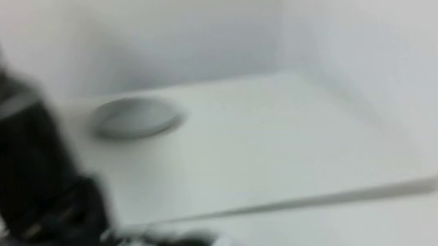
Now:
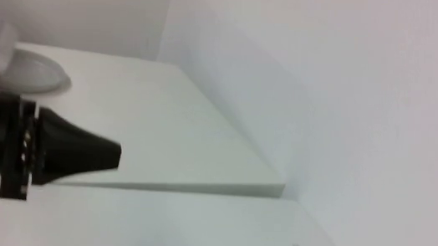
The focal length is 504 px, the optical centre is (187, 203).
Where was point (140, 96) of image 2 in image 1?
[255, 114]
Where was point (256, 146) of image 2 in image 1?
[397, 139]
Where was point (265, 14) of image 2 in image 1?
out of view
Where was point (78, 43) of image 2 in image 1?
[192, 80]
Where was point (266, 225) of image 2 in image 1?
[421, 228]
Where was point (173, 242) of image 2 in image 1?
out of view
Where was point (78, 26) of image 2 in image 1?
[189, 62]
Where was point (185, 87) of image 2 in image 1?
[305, 94]
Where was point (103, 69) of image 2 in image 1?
[216, 97]
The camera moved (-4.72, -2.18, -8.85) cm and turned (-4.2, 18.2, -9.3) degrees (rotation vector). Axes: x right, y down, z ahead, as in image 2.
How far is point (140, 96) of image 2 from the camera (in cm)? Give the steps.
Same point in image 1: (255, 114)
Lens distortion: small
With the camera's turn undone = (255, 114) rotated by (4.2, -18.2, 9.3) degrees = (111, 74)
Shift in x = 111 − 140 = -29 px
Pixels from centre = 111 − 187 = -76 px
Depth = (focal length × move right − pixels from centre × move ahead) / shift = (504 × (-4.72) − (-76) × (-8.85)) / (-29) = (-2378.88 − 672.6) / (-29) = -3051.48 / (-29) = 105.2 cm
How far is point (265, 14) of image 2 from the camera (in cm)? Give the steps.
Same point in image 1: out of view, so can't triangulate
Estimated depth ≈ 90.3 cm
